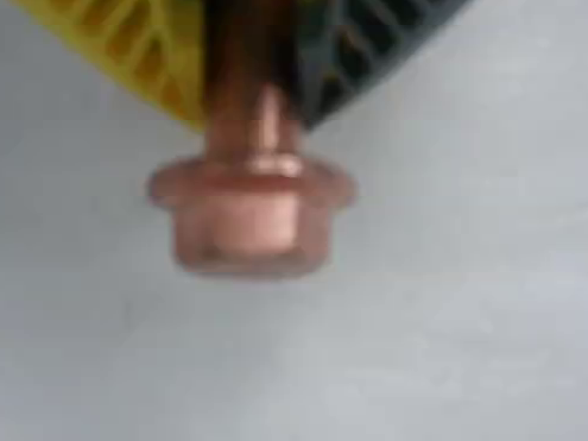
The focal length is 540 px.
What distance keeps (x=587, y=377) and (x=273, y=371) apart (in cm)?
8.5

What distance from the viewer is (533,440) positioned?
14.4 cm

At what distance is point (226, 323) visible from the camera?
0.164 m

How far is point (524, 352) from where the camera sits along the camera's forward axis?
0.496 ft

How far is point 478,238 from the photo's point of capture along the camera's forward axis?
162 mm

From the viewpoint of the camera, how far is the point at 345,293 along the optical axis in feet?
0.534

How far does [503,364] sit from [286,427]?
0.207 feet

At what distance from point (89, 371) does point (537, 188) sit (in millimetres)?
148

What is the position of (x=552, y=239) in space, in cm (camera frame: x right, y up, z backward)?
(7.5, -0.6, -15.9)

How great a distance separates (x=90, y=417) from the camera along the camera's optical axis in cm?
16.2

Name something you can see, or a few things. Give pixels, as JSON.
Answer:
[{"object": "bolt", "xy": [253, 216]}]

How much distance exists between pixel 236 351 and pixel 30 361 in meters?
0.068

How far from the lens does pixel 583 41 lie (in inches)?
6.92

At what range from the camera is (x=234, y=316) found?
165mm

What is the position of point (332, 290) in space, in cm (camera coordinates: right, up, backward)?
(1.2, -2.1, -16.4)
